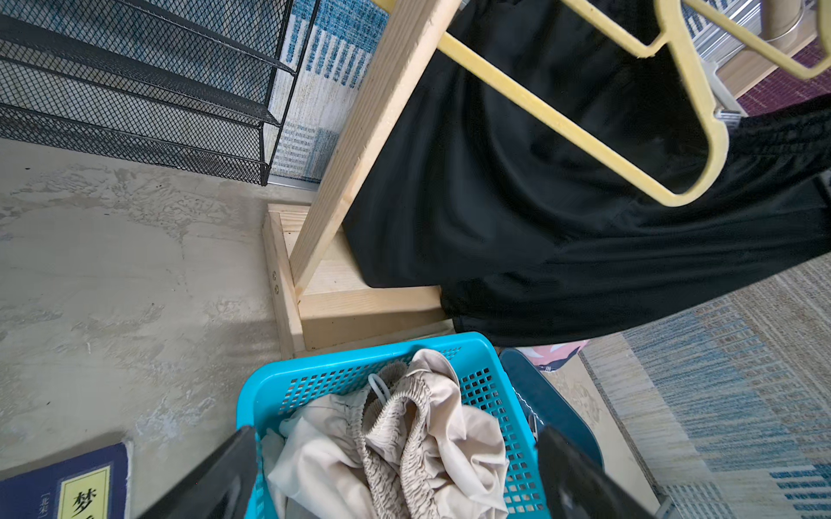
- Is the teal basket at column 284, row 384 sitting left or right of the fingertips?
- left
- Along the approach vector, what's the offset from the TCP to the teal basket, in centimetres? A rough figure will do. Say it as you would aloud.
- fourteen centimetres
